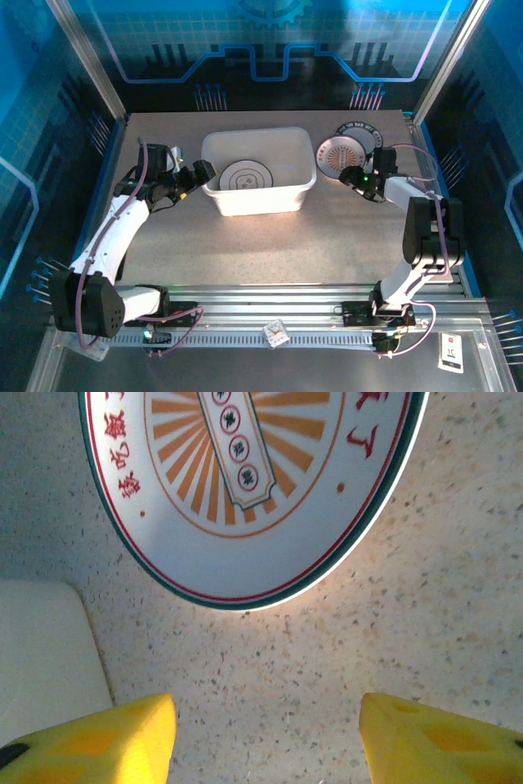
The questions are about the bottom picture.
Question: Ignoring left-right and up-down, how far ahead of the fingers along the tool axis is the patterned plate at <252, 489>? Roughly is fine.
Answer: Roughly 3 inches.

